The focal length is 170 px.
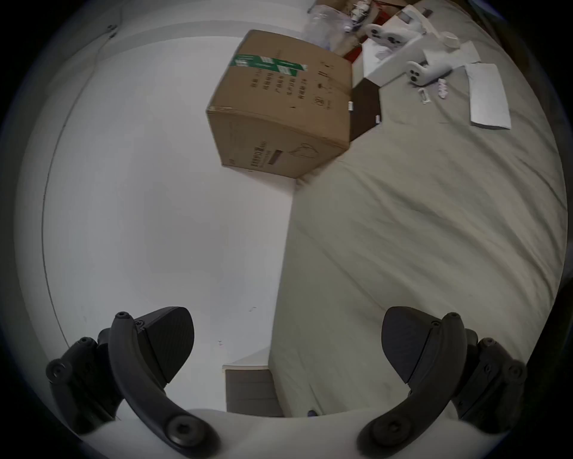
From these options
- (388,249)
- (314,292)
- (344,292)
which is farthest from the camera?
(314,292)

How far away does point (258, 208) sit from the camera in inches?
41.65

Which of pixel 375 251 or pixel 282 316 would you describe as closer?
pixel 375 251

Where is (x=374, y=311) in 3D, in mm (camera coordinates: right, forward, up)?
(197, 320, -184)

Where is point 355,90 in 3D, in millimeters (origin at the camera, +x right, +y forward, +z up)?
(221, 389, 444)

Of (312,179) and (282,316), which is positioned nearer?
(312,179)

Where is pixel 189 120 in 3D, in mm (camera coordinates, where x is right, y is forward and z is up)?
(-657, 864, 735)

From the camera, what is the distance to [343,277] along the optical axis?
1.476ft

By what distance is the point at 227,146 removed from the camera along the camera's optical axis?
2.145 feet

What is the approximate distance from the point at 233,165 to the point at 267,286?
813 mm

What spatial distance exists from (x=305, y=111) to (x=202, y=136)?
779mm

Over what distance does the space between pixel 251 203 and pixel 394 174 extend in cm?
87.0

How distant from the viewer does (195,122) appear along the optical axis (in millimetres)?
882

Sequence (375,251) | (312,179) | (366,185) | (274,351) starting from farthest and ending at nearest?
(274,351)
(312,179)
(366,185)
(375,251)

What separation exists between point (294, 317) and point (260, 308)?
0.421m

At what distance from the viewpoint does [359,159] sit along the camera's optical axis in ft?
1.344

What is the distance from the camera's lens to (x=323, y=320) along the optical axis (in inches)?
20.22

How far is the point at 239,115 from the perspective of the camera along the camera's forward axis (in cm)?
42.0

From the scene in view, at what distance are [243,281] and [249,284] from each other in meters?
0.039

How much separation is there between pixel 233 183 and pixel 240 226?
274mm

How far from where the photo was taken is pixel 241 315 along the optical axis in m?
1.068

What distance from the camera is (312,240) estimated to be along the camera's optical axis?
2.210ft

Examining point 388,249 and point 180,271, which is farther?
point 180,271
